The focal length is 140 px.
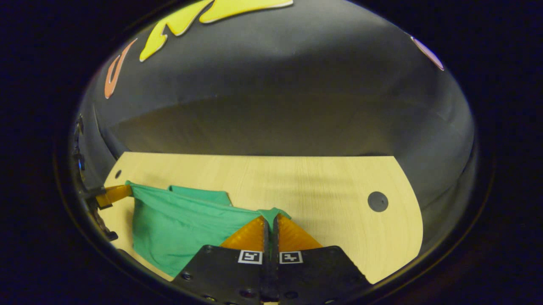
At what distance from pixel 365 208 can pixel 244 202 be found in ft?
0.746

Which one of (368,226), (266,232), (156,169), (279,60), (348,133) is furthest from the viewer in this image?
(156,169)

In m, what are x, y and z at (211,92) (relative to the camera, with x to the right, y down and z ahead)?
(-0.098, -0.118, 0.181)

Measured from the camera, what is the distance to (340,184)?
0.803ft

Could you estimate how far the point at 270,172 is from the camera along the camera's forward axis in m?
0.283

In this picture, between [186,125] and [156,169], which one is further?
[156,169]

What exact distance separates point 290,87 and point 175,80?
0.203 meters

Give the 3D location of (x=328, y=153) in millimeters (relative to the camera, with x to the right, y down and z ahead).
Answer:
(132, -7, 301)

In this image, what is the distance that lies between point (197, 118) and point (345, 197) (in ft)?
1.096

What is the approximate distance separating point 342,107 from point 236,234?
244 mm

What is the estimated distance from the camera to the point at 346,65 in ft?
0.419

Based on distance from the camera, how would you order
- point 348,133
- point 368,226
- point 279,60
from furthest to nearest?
point 348,133, point 368,226, point 279,60

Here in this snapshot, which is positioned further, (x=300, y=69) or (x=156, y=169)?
(x=156, y=169)

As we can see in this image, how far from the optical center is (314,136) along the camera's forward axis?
0.844 feet

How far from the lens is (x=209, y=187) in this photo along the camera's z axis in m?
0.255

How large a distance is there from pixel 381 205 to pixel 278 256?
25.2cm

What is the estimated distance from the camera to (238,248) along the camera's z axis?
72mm

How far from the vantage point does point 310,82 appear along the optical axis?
16.4cm

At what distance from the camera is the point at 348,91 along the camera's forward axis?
6.51 inches

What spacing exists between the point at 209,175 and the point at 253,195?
0.119m

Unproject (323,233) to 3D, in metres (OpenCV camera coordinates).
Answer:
(0.079, 0.138, 0.171)

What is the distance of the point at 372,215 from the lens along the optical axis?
0.579 ft

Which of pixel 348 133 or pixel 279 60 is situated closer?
pixel 279 60
